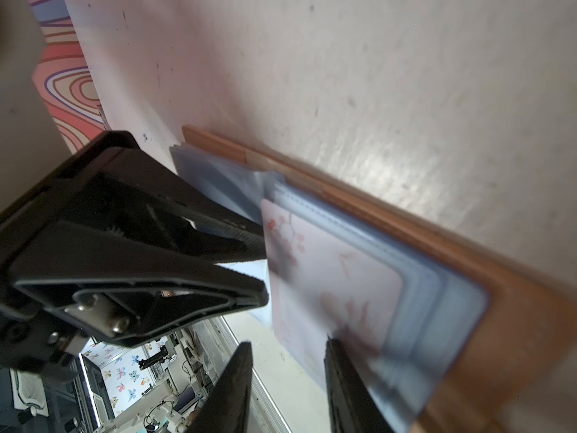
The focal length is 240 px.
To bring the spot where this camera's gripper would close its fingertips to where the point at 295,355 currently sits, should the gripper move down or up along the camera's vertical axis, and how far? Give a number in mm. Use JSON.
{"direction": "down", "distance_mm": 22}

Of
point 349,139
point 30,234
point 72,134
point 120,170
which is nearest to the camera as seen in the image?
point 349,139

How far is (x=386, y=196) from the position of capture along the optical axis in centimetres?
6.4

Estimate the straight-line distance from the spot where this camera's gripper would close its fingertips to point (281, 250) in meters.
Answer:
0.039

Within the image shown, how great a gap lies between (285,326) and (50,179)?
0.409 feet

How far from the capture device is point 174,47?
12.6 cm

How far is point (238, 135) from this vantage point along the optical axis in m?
0.111

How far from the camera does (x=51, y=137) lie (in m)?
0.106

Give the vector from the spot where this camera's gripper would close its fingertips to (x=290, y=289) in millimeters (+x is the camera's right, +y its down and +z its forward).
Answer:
(-1, -18, 19)

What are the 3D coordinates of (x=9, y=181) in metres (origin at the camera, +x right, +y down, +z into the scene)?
(-0.107, -0.012, 0.094)

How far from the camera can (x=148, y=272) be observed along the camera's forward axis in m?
0.086

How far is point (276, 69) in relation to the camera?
0.244 ft

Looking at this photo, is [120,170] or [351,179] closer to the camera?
[351,179]

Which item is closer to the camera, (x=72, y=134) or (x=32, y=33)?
(x=32, y=33)

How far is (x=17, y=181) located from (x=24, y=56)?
0.162 ft

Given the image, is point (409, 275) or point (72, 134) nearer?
point (409, 275)

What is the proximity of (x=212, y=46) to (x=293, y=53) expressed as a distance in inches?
1.92

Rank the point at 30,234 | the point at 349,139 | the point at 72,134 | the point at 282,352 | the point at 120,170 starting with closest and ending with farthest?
the point at 349,139
the point at 30,234
the point at 120,170
the point at 282,352
the point at 72,134

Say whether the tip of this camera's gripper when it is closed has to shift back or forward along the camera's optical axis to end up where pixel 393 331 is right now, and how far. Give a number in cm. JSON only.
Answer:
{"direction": "back", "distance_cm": 2.0}

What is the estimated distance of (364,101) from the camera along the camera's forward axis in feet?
0.188

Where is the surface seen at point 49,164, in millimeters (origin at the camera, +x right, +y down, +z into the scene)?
(-106, -22, 109)

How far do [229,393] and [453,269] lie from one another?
67 mm

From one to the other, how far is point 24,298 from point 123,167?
0.058 meters

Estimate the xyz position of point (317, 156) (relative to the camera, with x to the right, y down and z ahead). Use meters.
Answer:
(0.009, -0.018, 0.077)

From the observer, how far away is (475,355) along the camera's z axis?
0.061m

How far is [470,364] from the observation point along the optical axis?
6.3cm

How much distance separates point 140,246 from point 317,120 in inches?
3.01
